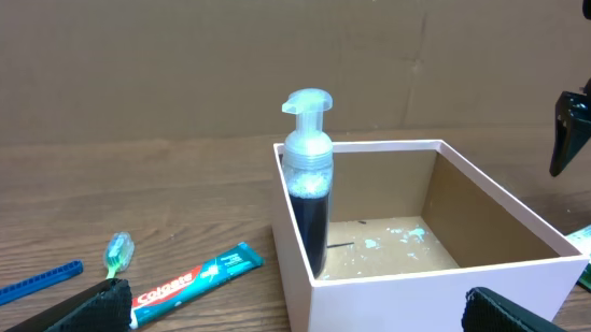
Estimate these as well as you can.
Query: Please estimate how far pixel (276, 150) lies from pixel (396, 304). [cm] A rough figure will do.
Result: 18cm
Query: Pixel (516, 232) closer than pixel (286, 37)?
Result: yes
Query: how far away is pixel (426, 13) from the camera in this shot
[cm] A rough figure will do.
Result: 59cm
Query: What distance separates pixel (58, 183) from the camera? [cm] A rough figure will do.
Result: 46cm
Query: Distance from camera: which is greater, pixel (276, 150) or pixel (396, 304)?
Result: pixel (276, 150)
Query: How far back from the lens is pixel (279, 268)? [cm] A rough figure will do.
Result: 34cm
Query: Estimate the distance that separates pixel (516, 232) and pixel (279, 268). [cm] A rough figure will do.
Result: 21cm
